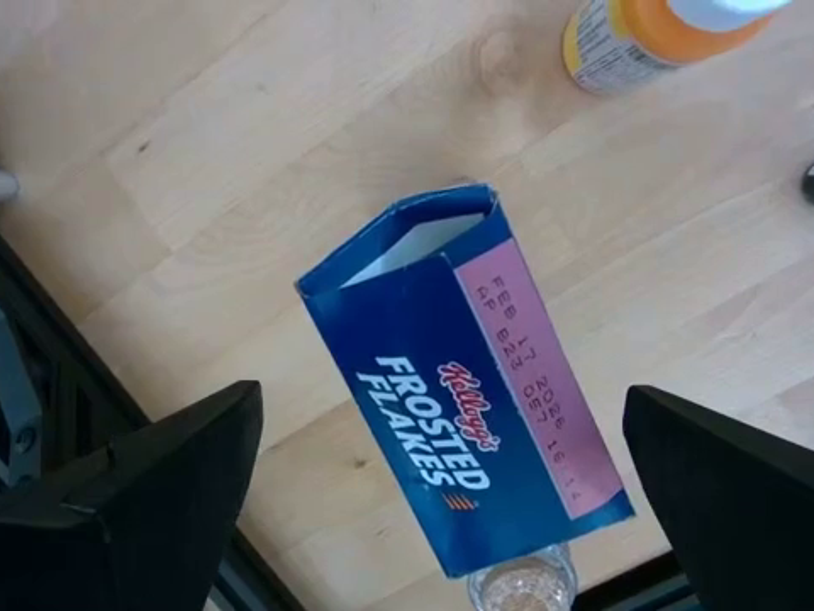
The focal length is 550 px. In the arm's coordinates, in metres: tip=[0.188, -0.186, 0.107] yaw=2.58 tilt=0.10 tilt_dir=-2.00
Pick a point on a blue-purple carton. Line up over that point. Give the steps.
Blue-purple carton: pixel (462, 408)
Spot straight below the gripper: (440, 406)
Error right in the image ≈ 0.003 m
Error up in the image ≈ 0.003 m
Image right, in the arm's axes = (cos(yaw), sin(yaw)) = (cos(2.58), sin(2.58)) = (-0.846, 0.533)
Image up, in the arm's axes = (-sin(yaw), cos(yaw)) = (-0.533, -0.846)
Move = error right × image right + error up × image up = 0.003 × (-0.846, 0.533) + 0.003 × (-0.533, -0.846) = (-0.004, -0.001) m
Goal = tip + move = (0.188, -0.186) + (-0.004, -0.001) = (0.184, -0.187) m
Distance to move = √((-0.004)² + (-0.001)²) = 0.004 m
Lined up before the move (within 0.02 m)? 0.004 < 0.02, so yes
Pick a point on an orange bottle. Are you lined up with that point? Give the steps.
Orange bottle: pixel (640, 34)
Spot straight below the gripper: (440, 406)
Error right in the image ≈ 0.050 m
Error up in the image ≈ 0.076 m
Image right, in the arm's axes = (cos(yaw), sin(yaw)) = (cos(2.58), sin(2.58)) = (-0.846, 0.533)
Image up, in the arm's axes = (-sin(yaw), cos(yaw)) = (-0.533, -0.846)
Move = error right × image right + error up × image up = 0.050 × (-0.846, 0.533) + 0.076 × (-0.533, -0.846) = (-0.083, -0.038) m
Goal = tip + move = (0.188, -0.186) + (-0.083, -0.038) = (0.105, -0.224) m
Distance to move = √((-0.083)² + (-0.038)²) = 0.091 m
Lined up (within 0.02 m)? 0.091 ≥ 0.02, so no
